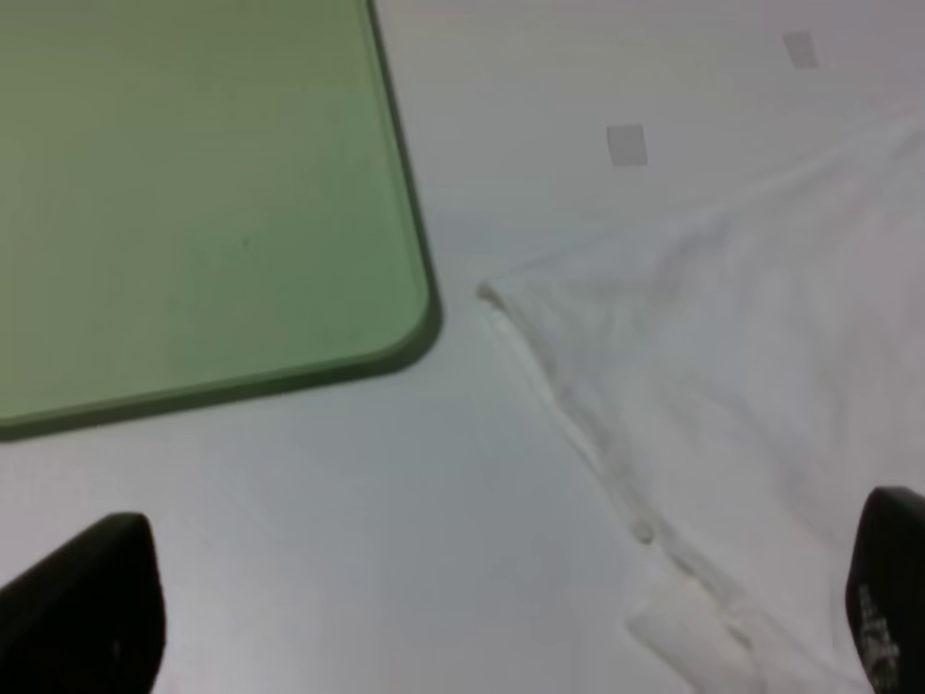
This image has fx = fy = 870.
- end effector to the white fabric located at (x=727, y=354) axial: 25.9cm
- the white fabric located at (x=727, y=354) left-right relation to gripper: Right
